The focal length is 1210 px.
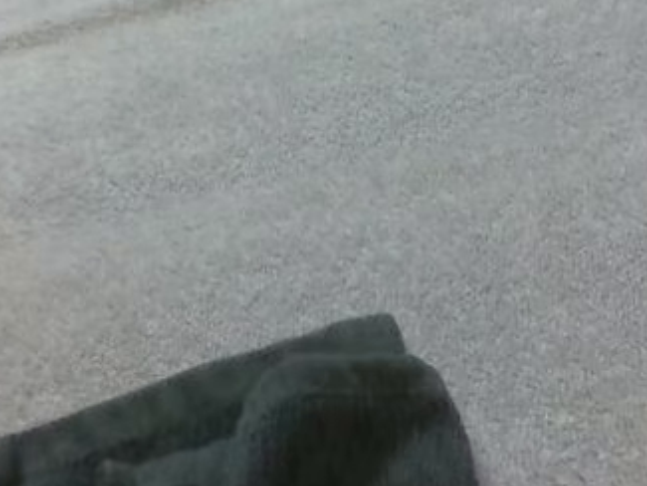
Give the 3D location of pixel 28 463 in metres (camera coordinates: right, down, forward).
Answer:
(-0.077, 0.058, 0.329)

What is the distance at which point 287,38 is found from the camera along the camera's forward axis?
18.08 inches

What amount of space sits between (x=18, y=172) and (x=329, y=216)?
0.373 feet

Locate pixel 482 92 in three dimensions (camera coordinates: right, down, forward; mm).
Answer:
(55, -52, 416)

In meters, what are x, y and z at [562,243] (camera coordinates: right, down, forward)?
(0.071, 0.000, 0.355)

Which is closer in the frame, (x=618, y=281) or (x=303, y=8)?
(x=618, y=281)

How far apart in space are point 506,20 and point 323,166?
0.10m

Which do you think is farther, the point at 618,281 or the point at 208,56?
the point at 208,56

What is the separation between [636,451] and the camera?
0.30 metres

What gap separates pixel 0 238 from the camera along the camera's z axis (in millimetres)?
403

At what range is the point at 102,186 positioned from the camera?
0.41 m

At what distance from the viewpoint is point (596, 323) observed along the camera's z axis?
33.0 centimetres

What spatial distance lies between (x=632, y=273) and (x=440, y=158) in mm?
82

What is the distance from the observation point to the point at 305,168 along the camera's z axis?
403 mm

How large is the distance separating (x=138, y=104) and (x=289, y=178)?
75 millimetres

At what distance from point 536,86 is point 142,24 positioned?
0.16m

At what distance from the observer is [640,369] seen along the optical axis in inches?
12.44

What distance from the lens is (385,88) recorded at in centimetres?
42.7

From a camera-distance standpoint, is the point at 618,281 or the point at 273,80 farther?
the point at 273,80

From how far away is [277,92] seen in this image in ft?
1.43

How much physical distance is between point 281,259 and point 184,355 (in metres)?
0.04
